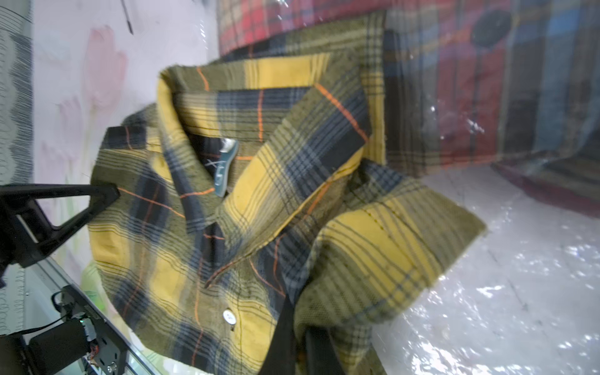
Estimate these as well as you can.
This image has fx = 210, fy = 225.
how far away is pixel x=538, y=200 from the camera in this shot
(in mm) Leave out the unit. 125
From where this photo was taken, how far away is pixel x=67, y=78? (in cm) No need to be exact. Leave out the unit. 35
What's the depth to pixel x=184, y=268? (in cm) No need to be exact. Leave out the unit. 19
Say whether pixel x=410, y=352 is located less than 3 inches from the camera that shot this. no
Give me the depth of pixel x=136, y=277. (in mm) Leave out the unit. 240
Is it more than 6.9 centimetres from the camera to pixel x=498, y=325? yes
